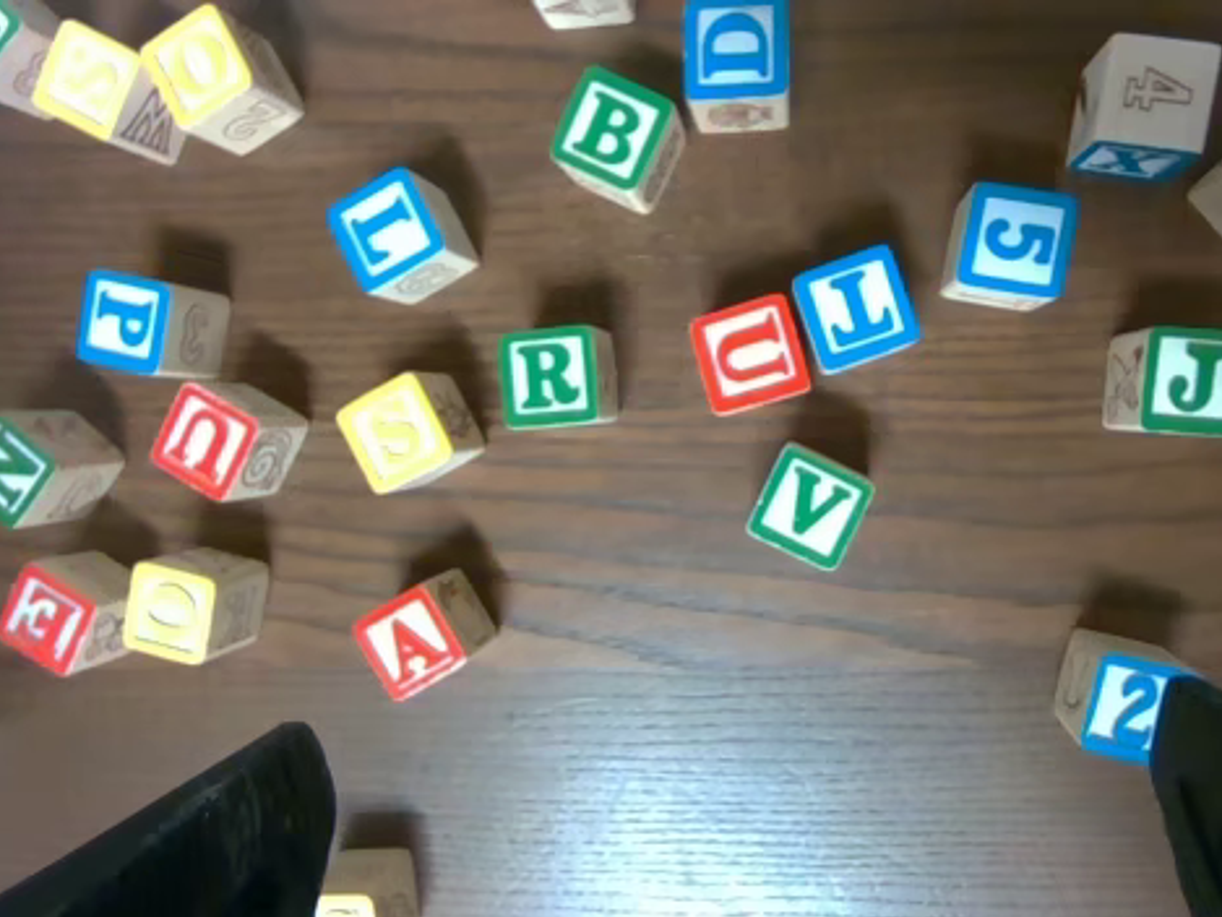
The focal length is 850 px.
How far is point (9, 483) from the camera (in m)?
0.281
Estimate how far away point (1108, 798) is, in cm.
27.9
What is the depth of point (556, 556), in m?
0.294
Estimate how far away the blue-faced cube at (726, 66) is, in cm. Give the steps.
Actual span ≈ 3.0 cm
Edge pixels: (686, 66), (788, 66)
Apparent span = 788 - 686 = 102 px
Depth = focal length · actual span / apparent span = 850 · 3.0 / 102 = 25.0 cm
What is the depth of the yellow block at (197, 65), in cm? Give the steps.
Actual span ≈ 2.9 cm
Edge pixels: (160, 89), (235, 42)
Apparent span = √((235 - 160)² + (89 - 42)²) = 89 px
Depth = focal length · actual span / apparent span = 850 · 2.9 / 89 = 27.7 cm
